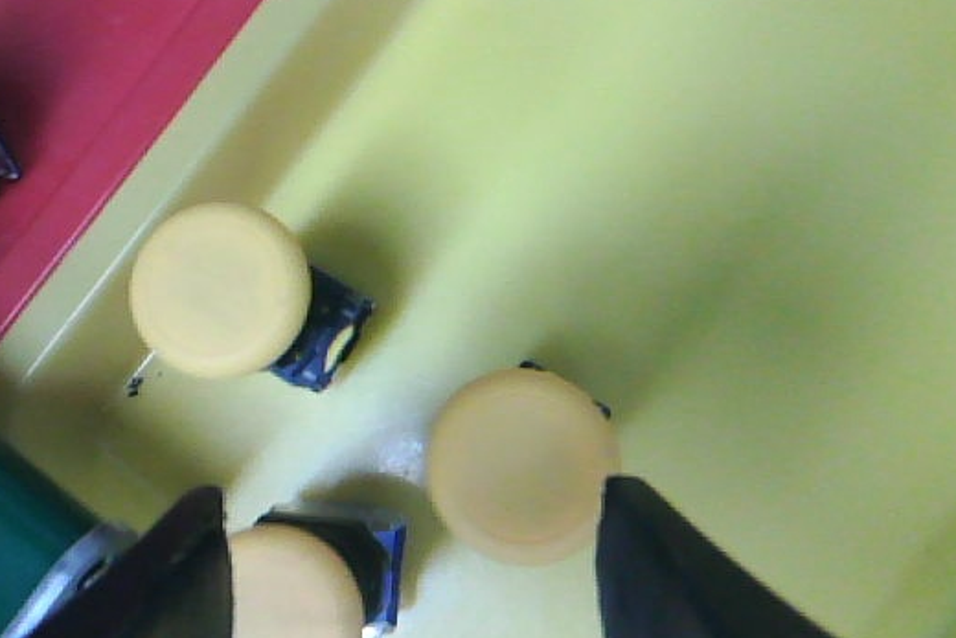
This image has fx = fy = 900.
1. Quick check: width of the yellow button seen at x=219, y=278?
0.037 m.
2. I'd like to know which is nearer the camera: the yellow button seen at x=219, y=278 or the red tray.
The yellow button.
